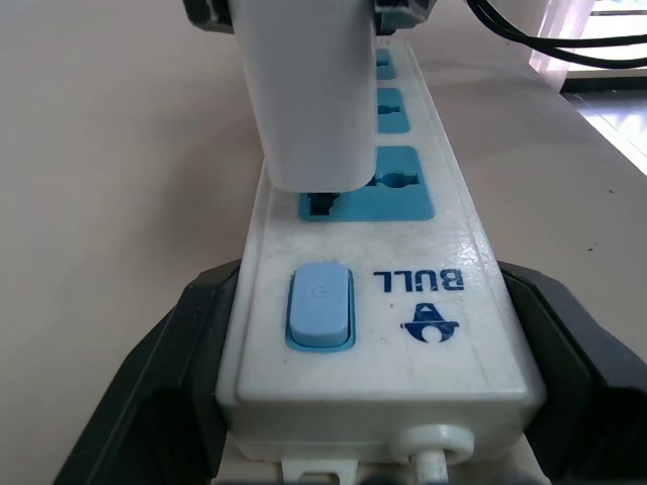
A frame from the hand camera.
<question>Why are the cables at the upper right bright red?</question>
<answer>They aren't red; they're black.</answer>
<question>camera to the white charger at (302, 90) distance pls</question>
<answer>7.1 cm</answer>
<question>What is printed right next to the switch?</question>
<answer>A brand name and a bull's head logo.</answer>
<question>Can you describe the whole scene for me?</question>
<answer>A white power strip with blue sockets lies on a pale surface, with dark gripper fingers on both sides of it. A white plug or adapter sits over the sockets, and a blue switch and dark blue markings are at the near end. Some black cables and a brighter area are visible at the upper right.</answer>
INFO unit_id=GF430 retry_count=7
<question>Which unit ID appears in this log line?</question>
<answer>The unit ID in the log line is GF430.</answer>
